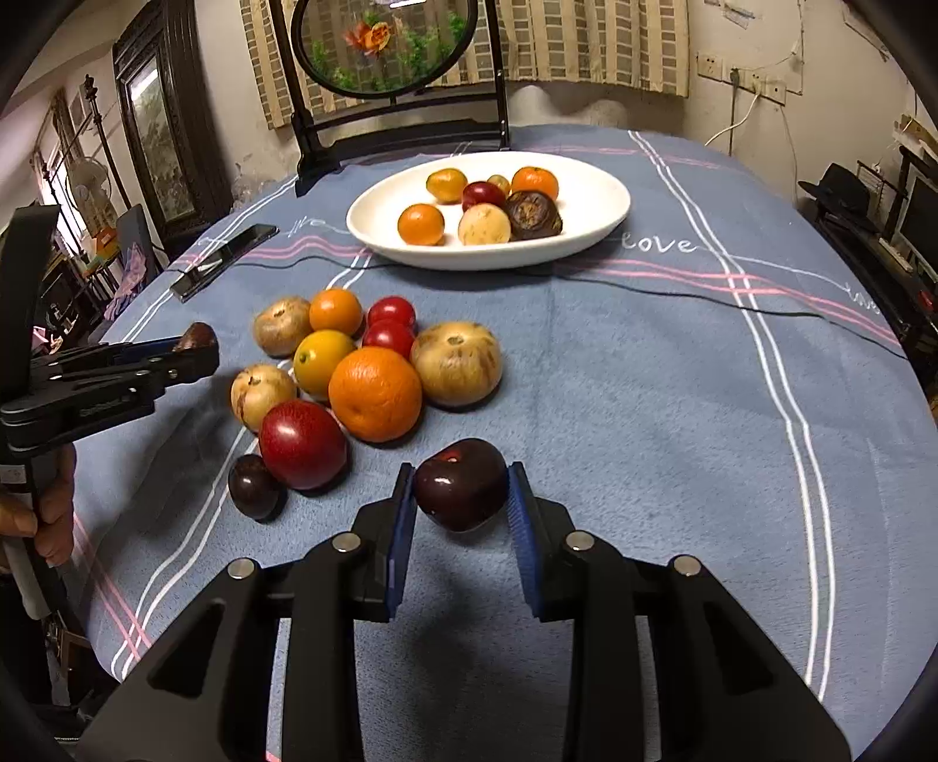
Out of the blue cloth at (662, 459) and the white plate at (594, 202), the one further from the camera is the white plate.
